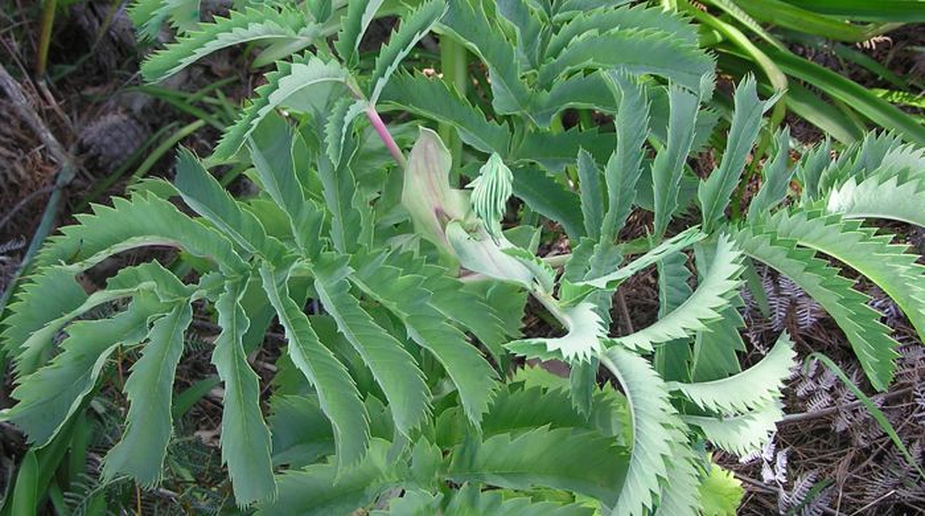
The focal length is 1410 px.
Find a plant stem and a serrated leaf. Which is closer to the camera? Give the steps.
Plant stem: pixel (460, 84), depth: about 116.3 cm
Serrated leaf: pixel (241, 404), depth: about 83.4 cm
Compare the depths: 83.4 < 116.3
Answer: serrated leaf
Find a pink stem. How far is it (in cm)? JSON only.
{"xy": [385, 135], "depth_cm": 95.4}
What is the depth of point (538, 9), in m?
0.968
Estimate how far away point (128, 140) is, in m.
1.411
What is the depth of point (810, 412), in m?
1.169
